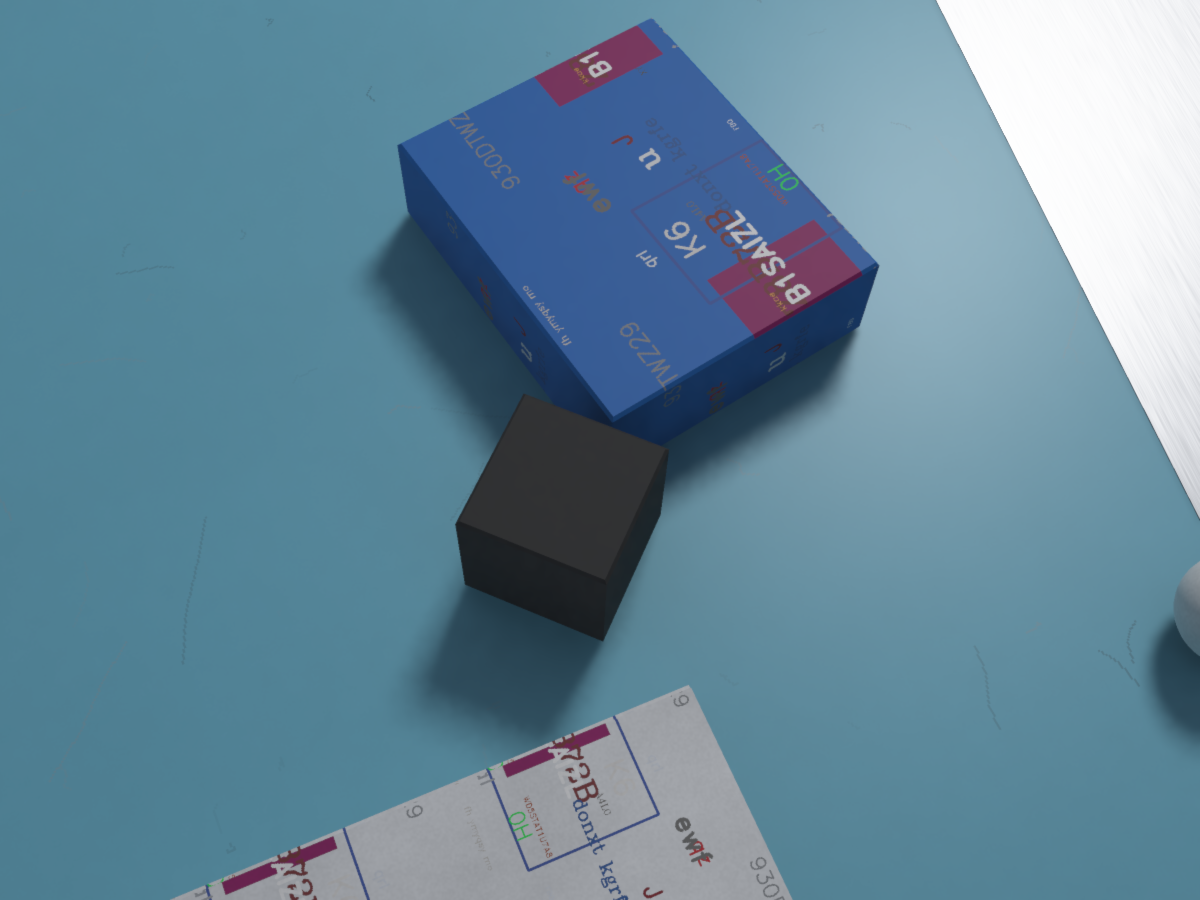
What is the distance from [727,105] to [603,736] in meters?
0.16

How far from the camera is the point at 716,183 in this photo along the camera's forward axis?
1.157 ft

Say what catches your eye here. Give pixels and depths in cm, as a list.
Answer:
- block (562,516): 30.4 cm

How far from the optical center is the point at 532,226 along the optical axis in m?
0.35

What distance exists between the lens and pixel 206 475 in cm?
34.5

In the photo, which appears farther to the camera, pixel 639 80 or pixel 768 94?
pixel 768 94

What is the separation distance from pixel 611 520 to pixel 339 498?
7.4 cm

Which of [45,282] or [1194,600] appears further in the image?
[45,282]

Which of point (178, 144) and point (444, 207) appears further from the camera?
point (178, 144)

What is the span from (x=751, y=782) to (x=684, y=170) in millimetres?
145

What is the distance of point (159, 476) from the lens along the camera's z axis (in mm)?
345

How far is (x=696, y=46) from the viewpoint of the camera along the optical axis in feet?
1.34

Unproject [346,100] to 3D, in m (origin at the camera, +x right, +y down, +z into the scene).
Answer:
(-0.069, -0.095, 0.398)

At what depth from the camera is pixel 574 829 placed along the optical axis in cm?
29.8

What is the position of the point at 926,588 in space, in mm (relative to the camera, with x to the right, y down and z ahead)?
(75, 32, 335)

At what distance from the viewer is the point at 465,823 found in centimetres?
29.8

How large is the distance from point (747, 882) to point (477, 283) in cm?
15.5

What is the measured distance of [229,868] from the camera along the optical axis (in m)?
0.30
